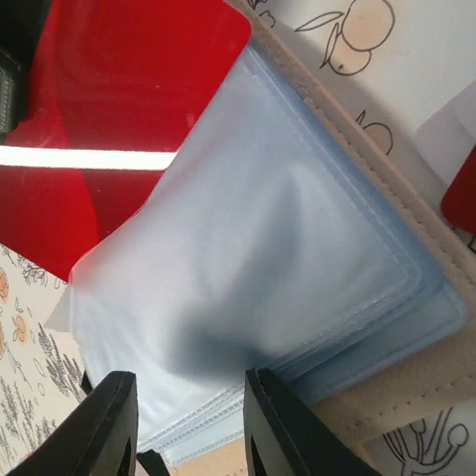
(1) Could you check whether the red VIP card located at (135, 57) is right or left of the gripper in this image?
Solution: left
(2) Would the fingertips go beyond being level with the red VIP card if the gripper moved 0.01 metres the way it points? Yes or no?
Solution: no
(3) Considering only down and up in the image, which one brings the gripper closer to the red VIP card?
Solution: up
